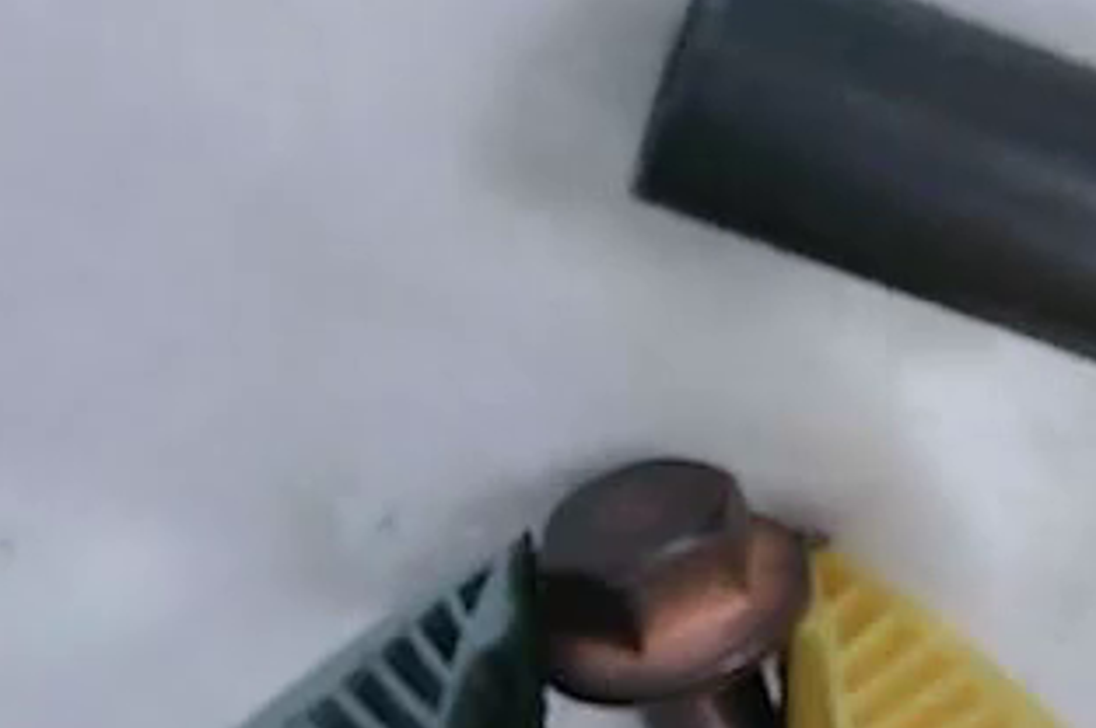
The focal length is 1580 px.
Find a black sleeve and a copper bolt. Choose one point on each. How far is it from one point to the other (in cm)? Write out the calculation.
Black sleeve: pixel (933, 141), depth ≈ 9.7 cm
Copper bolt: pixel (670, 579), depth ≈ 11.1 cm
Gap in the image plane ≈ 3.3 cm
Depth gap = 11.1 - 9.7 = 1.4 cm
Straight-line distance = sqrt(gap in the image plane^2 + depth gap^2) = sqrt(3.3^2 + 1.4^2) = 3.6 cm
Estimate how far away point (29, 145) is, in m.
0.111
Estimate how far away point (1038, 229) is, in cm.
9.8
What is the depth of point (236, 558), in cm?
12.3
